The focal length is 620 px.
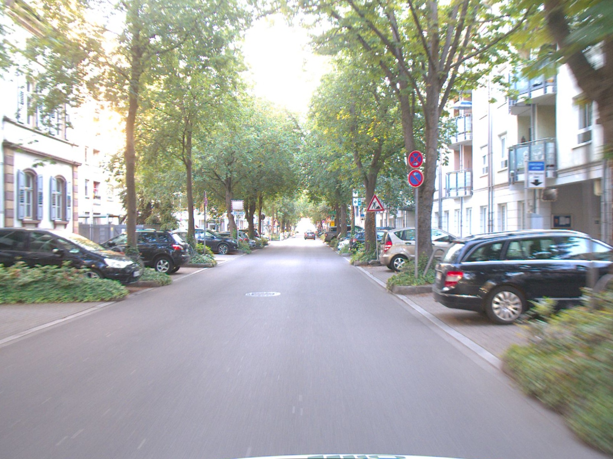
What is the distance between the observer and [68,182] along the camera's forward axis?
94.2ft

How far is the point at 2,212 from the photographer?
22543mm

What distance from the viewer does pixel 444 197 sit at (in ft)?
131

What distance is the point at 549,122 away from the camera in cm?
2313

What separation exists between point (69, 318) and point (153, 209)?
1827 inches

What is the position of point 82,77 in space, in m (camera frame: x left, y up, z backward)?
(5.34, 3.46, -14.90)

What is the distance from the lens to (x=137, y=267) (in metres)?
16.3

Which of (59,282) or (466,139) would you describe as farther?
(466,139)

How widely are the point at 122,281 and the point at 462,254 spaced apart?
8.50m

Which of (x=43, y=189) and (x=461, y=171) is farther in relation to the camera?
(x=461, y=171)

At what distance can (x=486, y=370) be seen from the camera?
21.5 ft

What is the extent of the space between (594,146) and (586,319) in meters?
15.3

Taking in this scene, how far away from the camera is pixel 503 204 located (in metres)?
28.6

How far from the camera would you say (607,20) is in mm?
4335

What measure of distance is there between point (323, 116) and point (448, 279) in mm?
15154

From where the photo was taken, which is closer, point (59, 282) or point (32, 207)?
point (59, 282)

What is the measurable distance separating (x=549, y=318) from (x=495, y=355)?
1.22 m

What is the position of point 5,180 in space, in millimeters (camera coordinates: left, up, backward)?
(10963, 1707, -22893)

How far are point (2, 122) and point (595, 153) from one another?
20319mm

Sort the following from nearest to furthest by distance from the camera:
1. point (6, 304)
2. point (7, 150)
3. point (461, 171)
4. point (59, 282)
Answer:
1. point (6, 304)
2. point (59, 282)
3. point (7, 150)
4. point (461, 171)

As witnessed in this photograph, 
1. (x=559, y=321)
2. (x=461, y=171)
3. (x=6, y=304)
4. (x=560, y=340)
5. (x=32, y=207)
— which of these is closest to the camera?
(x=559, y=321)

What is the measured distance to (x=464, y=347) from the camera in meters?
7.99

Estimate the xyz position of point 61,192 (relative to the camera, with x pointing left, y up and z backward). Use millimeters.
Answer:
(11135, 1599, -28428)
